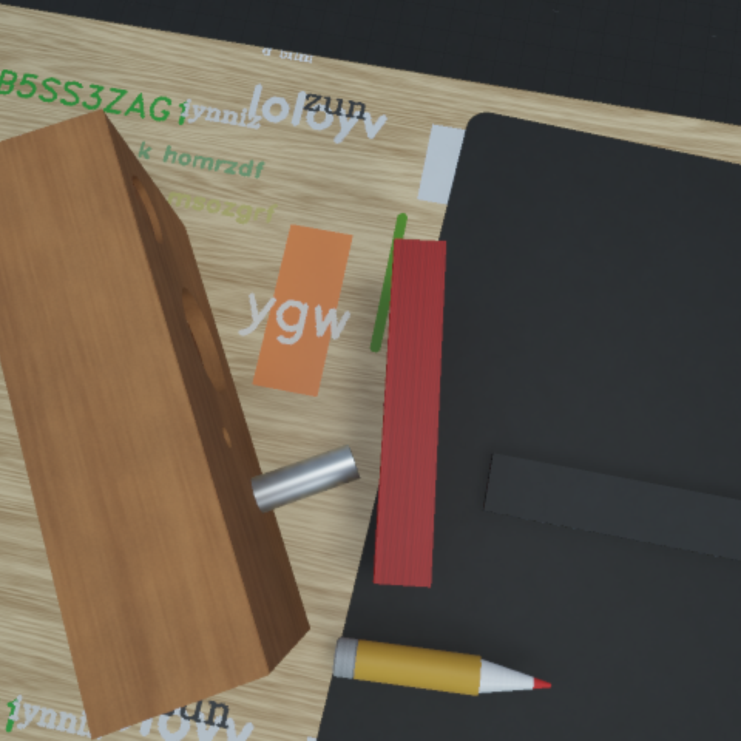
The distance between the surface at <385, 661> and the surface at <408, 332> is 149 mm.
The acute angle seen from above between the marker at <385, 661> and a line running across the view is 7°.
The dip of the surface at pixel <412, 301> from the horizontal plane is 0°.
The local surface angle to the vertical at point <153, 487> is 90°.
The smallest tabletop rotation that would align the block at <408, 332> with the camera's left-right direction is 86°.
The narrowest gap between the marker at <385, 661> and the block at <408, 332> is 30 mm.
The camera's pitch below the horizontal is 77°.
